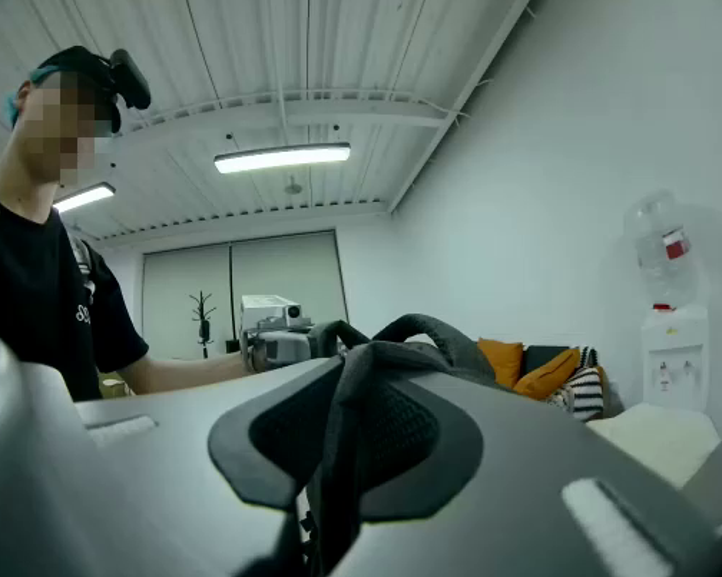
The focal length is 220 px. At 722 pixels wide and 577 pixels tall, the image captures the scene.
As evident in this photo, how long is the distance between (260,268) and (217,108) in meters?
2.340

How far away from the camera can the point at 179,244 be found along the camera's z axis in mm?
2854

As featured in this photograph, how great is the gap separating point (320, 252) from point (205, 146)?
216.9 cm

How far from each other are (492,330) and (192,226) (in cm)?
425.9

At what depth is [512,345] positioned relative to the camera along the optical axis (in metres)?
1.501

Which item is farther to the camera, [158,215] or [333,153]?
[158,215]

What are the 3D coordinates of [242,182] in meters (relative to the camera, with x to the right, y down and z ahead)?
(-1.480, -1.278, 2.267)

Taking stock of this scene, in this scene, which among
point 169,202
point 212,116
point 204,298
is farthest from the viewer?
point 204,298

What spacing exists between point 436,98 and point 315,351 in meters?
2.366

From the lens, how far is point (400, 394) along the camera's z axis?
88mm

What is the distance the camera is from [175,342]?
107.30 inches

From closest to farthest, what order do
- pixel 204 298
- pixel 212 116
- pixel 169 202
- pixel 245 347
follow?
1. pixel 245 347
2. pixel 212 116
3. pixel 169 202
4. pixel 204 298

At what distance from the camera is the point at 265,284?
3185 mm

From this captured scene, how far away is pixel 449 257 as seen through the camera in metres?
2.353

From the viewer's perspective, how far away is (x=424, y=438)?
0.075m

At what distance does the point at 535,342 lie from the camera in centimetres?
143.8

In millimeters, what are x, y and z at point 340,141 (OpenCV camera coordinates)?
(-215, -1533, 1930)

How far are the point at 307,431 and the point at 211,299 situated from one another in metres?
3.691

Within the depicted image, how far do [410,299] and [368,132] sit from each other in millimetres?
2348

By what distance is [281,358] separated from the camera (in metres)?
0.247

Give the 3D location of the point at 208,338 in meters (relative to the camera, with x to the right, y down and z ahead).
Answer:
(-2.078, 0.754, 2.631)

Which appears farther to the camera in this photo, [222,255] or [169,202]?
[222,255]

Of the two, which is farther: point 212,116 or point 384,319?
point 384,319
